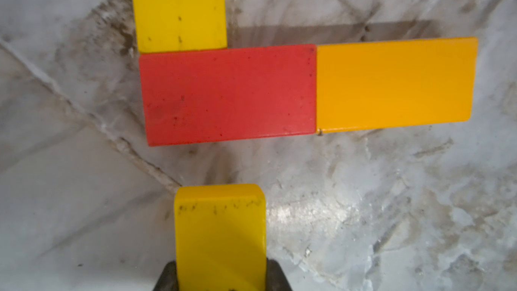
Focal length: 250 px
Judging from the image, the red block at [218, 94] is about 6.0 cm long.
